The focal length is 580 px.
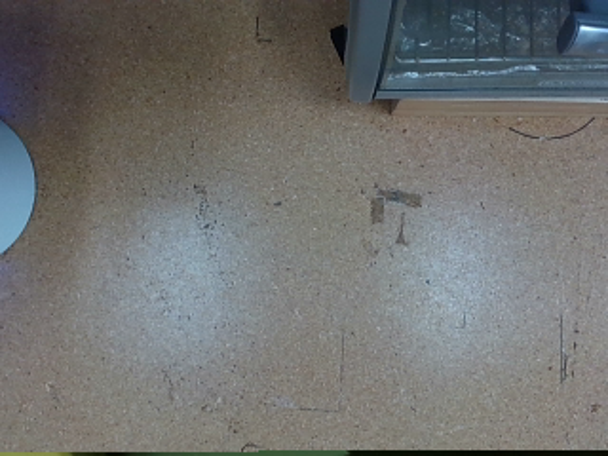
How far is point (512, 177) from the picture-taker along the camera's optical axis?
51.5 centimetres

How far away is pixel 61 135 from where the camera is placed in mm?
519

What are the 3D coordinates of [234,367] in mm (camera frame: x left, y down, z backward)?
(70, 126, -517)

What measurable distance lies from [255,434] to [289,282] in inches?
5.41

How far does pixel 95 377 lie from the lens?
518 mm

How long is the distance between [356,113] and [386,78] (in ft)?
0.328

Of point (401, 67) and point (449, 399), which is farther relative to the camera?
point (449, 399)

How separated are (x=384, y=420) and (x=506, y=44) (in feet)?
1.074

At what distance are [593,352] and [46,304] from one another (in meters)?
0.484

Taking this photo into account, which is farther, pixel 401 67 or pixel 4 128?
pixel 4 128

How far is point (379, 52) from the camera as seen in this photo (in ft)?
1.178

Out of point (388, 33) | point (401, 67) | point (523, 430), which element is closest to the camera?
point (388, 33)

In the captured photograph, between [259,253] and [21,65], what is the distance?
26.9cm

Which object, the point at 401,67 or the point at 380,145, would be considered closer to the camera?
the point at 401,67

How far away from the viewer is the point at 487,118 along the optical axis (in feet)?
1.692

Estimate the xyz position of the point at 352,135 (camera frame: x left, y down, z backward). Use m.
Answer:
(-0.035, -0.080, -0.517)

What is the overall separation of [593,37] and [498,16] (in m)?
0.191

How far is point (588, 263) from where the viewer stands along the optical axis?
0.514 meters

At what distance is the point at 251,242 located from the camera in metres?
0.517

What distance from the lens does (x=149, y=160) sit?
518mm

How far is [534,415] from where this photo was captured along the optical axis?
0.514 m

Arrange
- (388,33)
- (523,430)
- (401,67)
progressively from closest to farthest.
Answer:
(388,33)
(401,67)
(523,430)

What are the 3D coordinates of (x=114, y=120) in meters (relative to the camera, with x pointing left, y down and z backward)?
(0.176, -0.093, -0.519)
